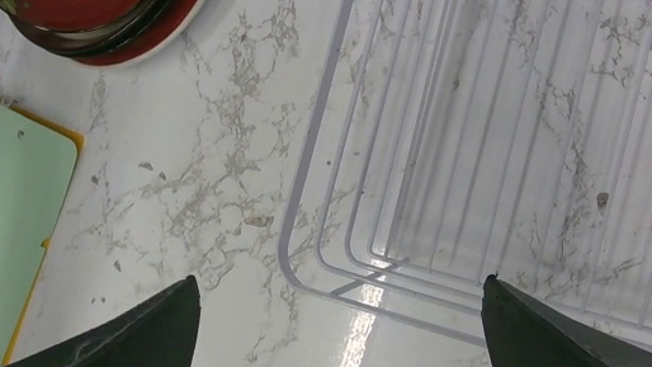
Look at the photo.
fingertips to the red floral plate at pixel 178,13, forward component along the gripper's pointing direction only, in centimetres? approximately 30.6 cm
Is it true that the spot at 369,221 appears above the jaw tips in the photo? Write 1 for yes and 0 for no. 1
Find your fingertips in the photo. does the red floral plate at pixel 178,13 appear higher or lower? higher
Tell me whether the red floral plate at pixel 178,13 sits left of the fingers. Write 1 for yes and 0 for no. 1
